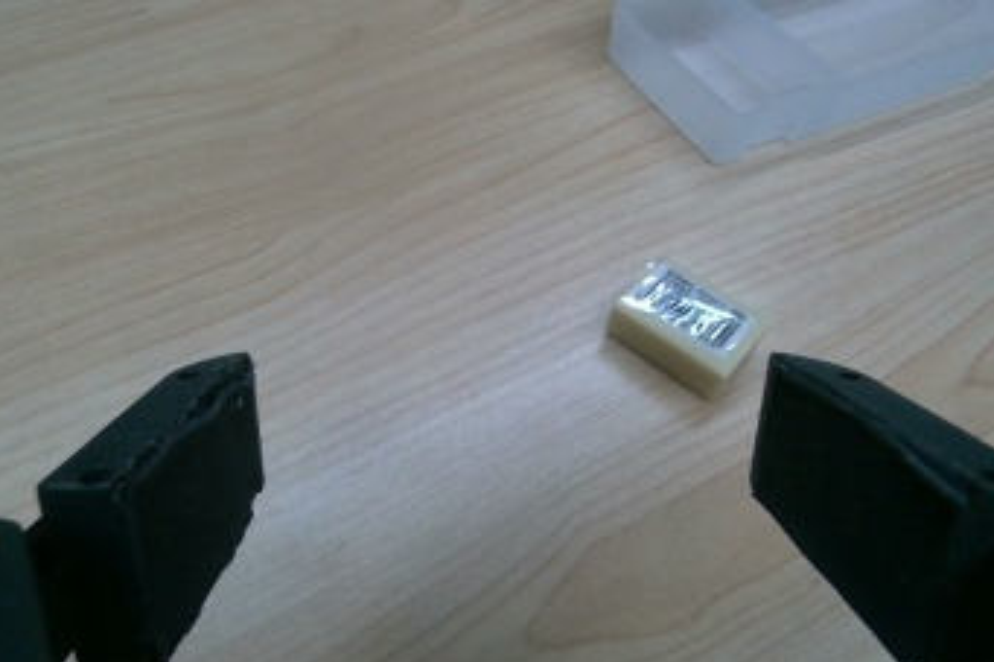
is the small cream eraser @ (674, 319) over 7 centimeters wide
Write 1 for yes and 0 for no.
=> 0
